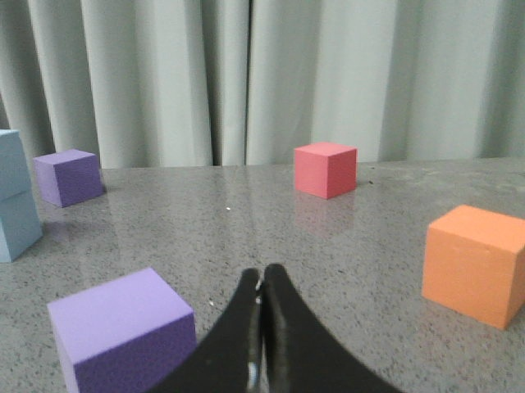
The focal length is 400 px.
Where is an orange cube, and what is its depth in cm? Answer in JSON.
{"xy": [474, 257], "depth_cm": 28.1}
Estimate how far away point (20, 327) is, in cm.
30.3
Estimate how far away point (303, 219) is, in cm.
47.3
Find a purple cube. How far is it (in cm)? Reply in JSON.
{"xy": [125, 331], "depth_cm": 20.2}
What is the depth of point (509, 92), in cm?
69.9
